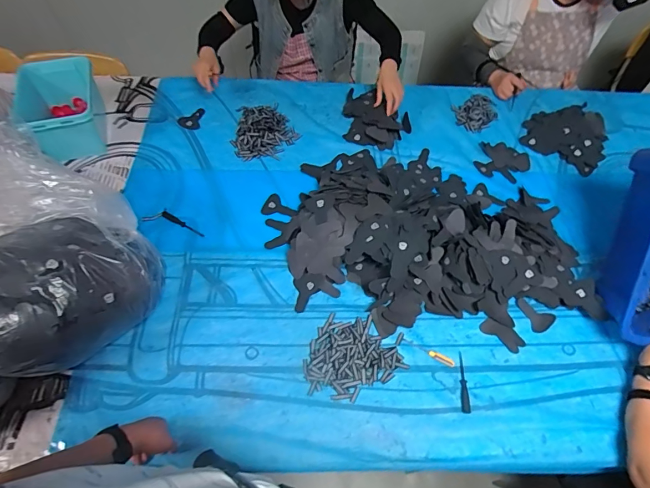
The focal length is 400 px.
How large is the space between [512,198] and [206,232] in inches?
34.83

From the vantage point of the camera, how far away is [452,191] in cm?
118.8

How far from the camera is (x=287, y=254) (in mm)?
1050

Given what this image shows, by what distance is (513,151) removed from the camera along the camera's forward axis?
1.30m

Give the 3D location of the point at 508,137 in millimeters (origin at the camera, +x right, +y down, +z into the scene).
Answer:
(604, -352, 1329)

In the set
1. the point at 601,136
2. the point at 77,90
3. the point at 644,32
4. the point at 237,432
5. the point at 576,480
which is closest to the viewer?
the point at 237,432

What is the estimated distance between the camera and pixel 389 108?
128.6 centimetres

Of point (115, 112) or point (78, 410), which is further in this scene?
point (115, 112)

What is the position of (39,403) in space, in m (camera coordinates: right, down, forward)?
(-0.612, 0.342, 0.866)

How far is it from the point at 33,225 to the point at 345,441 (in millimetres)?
791

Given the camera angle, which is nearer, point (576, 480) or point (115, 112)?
point (576, 480)

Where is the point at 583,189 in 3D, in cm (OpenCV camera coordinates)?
(78.1, -16.5, 122.1)

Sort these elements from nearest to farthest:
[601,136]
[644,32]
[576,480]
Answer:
[576,480]
[601,136]
[644,32]

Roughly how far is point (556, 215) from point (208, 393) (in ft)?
3.36

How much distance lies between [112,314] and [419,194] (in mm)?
777

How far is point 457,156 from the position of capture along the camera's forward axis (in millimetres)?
1273

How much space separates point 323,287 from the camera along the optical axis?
3.290 feet

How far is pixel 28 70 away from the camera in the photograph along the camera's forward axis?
54.86 inches

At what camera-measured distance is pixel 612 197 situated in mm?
1205

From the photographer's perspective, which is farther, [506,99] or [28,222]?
[506,99]

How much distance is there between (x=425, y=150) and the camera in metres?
1.30

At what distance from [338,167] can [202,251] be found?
484 mm

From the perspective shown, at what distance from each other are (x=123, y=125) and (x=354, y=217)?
957mm
